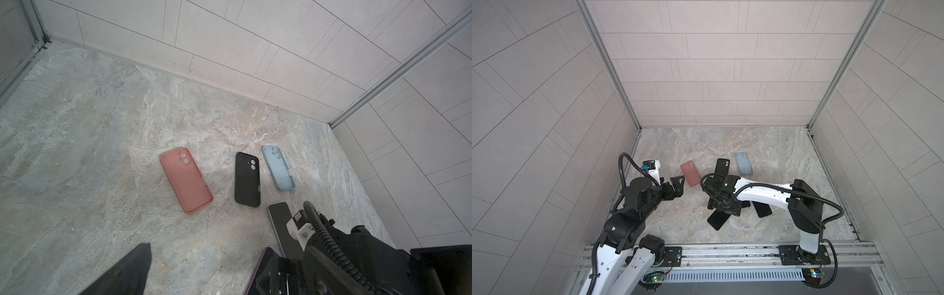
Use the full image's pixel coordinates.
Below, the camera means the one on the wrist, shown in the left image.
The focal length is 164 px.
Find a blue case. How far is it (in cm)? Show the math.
Location: (278, 169)
Opposite edges: (268, 145), (287, 190)
Span in pixels = sqrt((287 - 268)^2 + (190 - 145)^2) = 49 px
Actual span ≈ 15.2 cm
Depth = focal length * actual span / span in pixels = 164 * 15.2 / 49 = 50.9 cm
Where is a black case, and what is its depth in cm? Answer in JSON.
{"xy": [247, 180], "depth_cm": 46.3}
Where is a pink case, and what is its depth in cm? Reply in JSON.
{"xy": [186, 180], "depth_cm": 39.2}
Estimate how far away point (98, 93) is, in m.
0.415
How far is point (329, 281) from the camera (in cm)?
7.2
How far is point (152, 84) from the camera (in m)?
0.504
